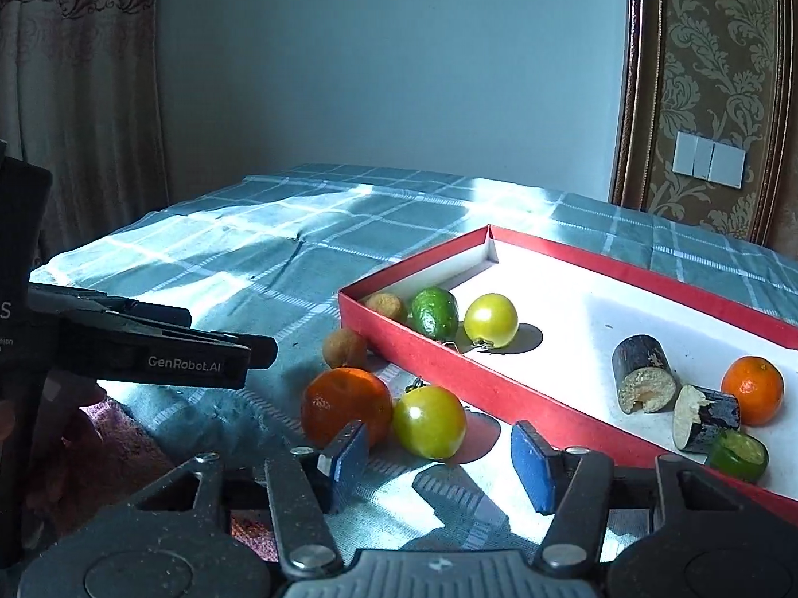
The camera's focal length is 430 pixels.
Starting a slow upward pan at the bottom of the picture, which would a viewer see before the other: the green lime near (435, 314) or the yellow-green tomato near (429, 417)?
the yellow-green tomato

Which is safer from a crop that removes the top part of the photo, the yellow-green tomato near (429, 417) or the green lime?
the yellow-green tomato

